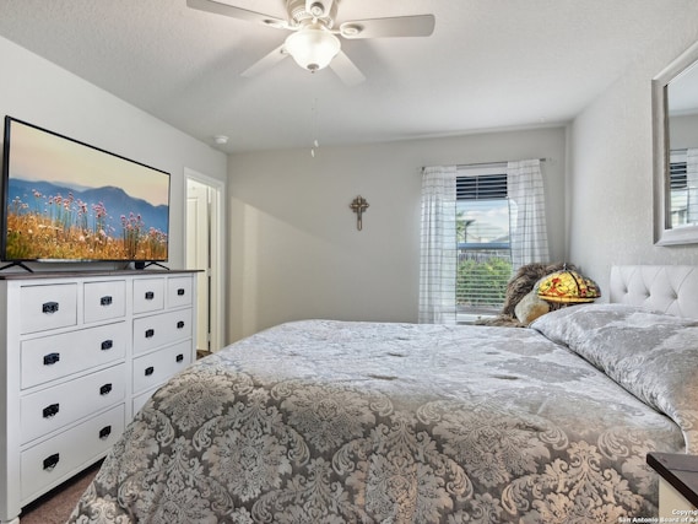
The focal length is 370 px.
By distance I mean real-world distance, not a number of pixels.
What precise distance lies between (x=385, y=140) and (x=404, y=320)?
1928 mm

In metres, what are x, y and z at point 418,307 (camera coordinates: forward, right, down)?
(3.92, 0.72, 0.47)

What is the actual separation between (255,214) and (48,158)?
2.36 meters

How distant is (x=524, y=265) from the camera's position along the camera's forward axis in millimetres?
3572

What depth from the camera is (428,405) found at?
1164 millimetres

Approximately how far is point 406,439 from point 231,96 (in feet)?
8.99

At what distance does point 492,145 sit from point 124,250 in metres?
3.46

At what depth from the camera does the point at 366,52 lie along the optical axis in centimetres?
228

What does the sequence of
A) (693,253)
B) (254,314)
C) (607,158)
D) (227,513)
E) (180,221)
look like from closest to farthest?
(227,513)
(693,253)
(607,158)
(180,221)
(254,314)

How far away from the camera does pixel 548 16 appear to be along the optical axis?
198 cm

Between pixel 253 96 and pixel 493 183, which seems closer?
pixel 253 96

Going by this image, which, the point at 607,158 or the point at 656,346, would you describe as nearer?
the point at 656,346

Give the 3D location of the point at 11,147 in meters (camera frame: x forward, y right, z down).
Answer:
(1.91, -1.79, -0.61)

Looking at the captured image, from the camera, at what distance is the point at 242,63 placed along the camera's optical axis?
7.84 ft

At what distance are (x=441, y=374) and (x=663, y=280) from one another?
4.59ft

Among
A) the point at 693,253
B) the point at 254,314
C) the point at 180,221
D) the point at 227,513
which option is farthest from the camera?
the point at 254,314

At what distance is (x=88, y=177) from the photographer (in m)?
2.42

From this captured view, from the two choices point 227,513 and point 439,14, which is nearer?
point 227,513

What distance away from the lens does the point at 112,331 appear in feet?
7.24

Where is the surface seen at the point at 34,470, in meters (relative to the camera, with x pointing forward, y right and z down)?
(1.73, -1.51, 1.00)

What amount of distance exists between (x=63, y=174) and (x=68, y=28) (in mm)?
812

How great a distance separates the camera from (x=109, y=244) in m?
2.63

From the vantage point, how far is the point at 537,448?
40.6 inches
